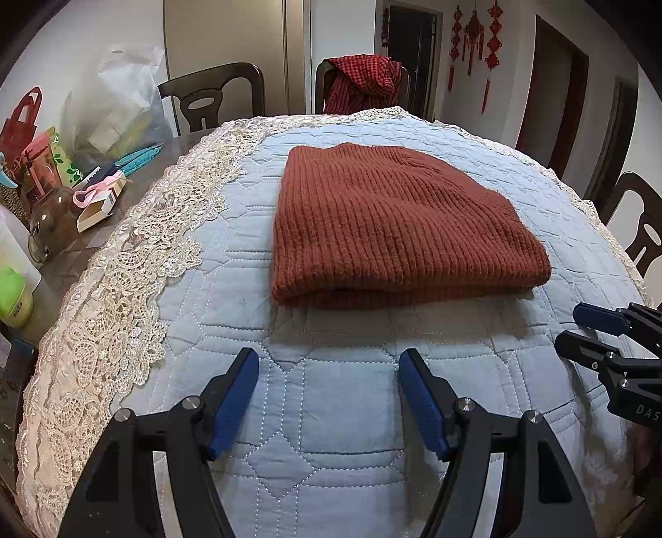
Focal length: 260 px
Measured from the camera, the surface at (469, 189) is 0.178 m away.
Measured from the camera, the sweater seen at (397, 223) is 0.135 m away.
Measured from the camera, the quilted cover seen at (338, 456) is 0.086 m away.
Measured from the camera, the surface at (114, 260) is 0.175 m away.
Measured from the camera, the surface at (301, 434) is 0.092 m away.
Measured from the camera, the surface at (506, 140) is 1.744 m away.
